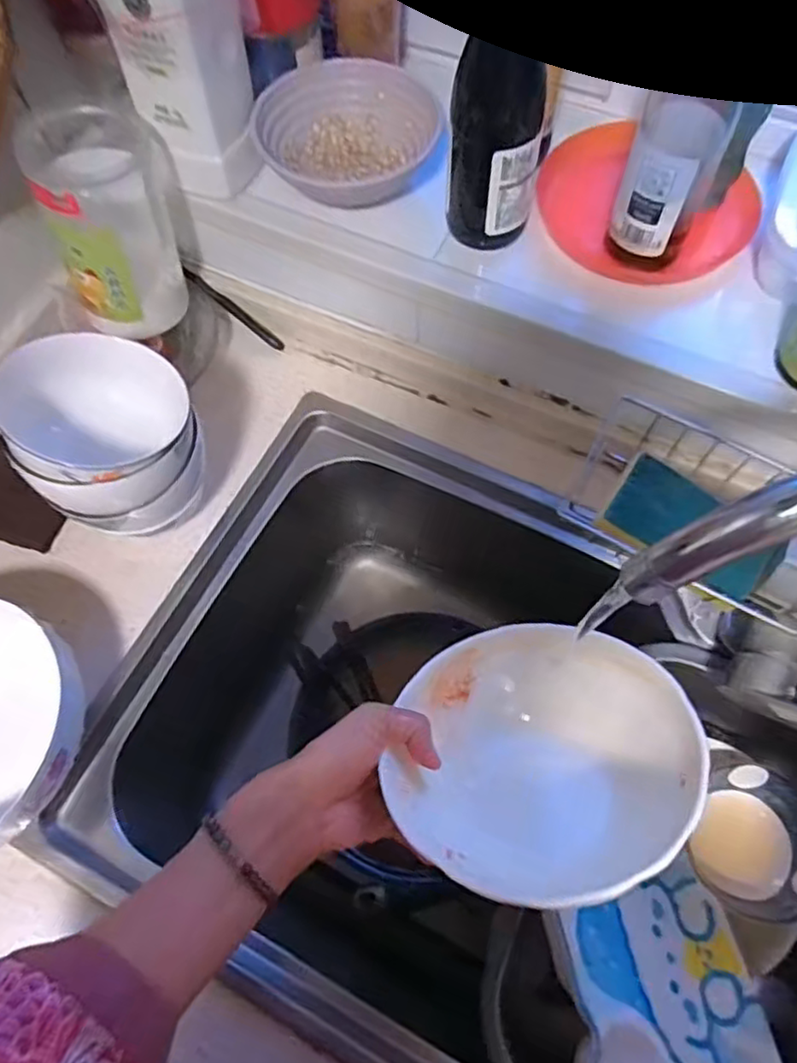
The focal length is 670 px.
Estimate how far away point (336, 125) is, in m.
0.553
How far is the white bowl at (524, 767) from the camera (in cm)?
39.6
